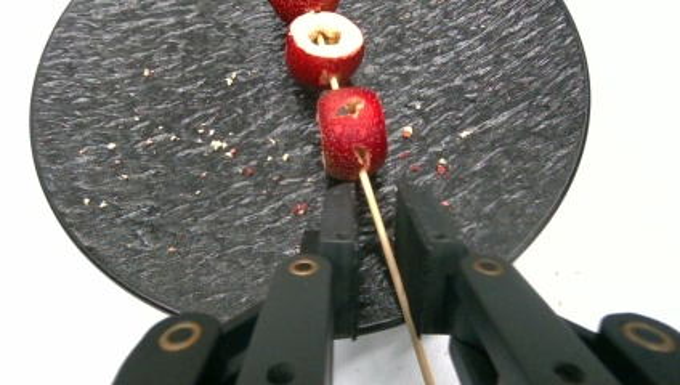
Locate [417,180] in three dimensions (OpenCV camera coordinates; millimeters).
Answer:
(28, -4, 125)

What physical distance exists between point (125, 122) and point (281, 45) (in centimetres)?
7.0

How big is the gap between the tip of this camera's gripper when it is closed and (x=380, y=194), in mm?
10

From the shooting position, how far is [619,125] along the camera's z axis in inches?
5.74

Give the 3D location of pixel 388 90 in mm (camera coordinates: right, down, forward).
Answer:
(20, -42, 142)

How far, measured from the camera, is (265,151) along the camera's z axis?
0.436 feet

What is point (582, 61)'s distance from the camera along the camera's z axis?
129mm

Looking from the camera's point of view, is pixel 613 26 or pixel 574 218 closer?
pixel 574 218

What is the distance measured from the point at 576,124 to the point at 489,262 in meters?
0.082

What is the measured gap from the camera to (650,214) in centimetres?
13.1

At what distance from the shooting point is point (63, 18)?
5.50 inches

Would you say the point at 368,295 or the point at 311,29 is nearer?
the point at 368,295

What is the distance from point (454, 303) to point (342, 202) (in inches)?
1.35

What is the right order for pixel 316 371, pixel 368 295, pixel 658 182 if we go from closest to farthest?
pixel 316 371
pixel 368 295
pixel 658 182

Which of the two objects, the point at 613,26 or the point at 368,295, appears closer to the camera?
the point at 368,295

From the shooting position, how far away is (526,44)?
138 mm

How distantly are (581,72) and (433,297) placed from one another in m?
0.109

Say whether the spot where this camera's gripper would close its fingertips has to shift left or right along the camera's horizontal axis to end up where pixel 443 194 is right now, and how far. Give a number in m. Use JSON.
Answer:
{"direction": "right", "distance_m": 0.026}

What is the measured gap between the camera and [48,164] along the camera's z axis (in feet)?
0.384

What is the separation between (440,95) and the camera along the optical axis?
5.47 inches

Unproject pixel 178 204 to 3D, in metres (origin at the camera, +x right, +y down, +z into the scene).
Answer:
(-0.056, 0.004, 0.120)

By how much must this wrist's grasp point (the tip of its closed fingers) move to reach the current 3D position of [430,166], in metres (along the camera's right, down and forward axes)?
(0.023, -0.017, 0.014)

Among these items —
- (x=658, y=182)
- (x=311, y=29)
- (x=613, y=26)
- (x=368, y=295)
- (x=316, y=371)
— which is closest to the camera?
(x=316, y=371)

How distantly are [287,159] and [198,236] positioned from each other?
42 millimetres

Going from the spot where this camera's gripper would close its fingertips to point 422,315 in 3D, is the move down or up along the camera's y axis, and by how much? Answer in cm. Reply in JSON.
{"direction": "down", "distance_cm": 2.0}

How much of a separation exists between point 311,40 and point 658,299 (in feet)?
0.487

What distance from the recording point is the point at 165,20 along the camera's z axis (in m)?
0.151
